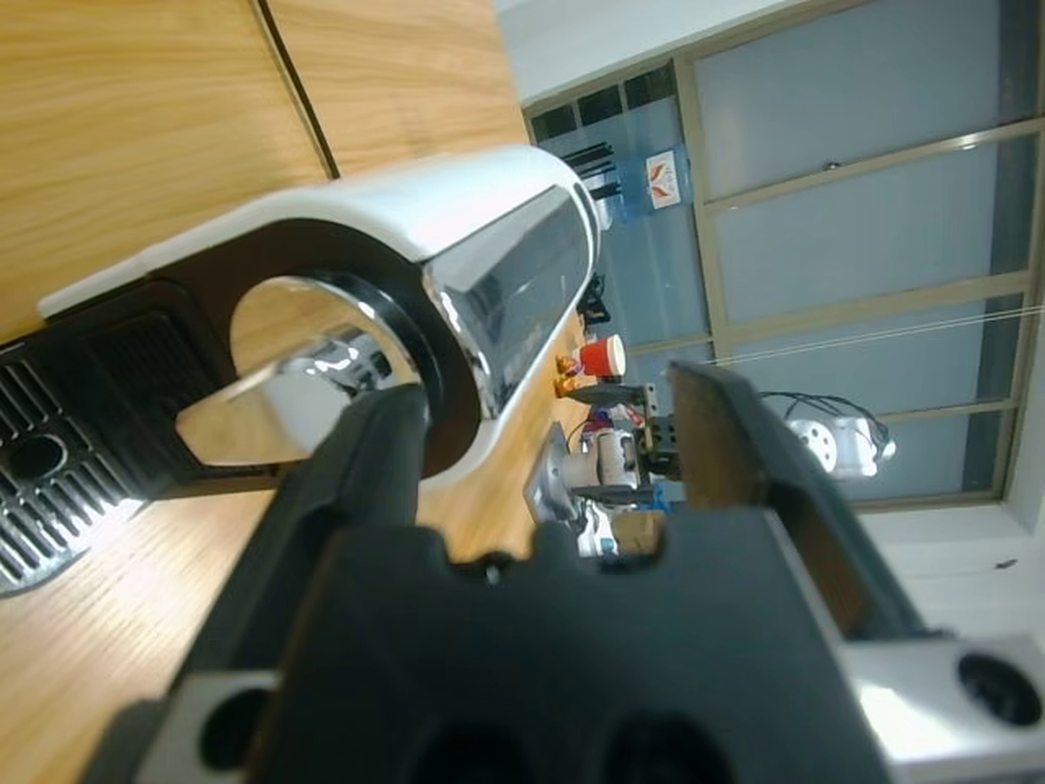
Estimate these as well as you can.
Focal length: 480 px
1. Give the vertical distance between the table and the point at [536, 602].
25.8 cm
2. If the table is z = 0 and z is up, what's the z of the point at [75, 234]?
0.0 cm
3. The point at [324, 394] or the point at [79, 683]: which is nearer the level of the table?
the point at [79, 683]
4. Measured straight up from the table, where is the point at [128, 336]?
8.1 cm
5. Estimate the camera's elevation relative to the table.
27.9 cm
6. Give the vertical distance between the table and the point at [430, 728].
25.2 cm
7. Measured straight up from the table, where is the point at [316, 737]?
24.3 cm
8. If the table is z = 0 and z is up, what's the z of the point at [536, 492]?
1.7 cm
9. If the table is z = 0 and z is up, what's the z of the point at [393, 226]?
20.2 cm
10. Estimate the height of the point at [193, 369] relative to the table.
10.2 cm
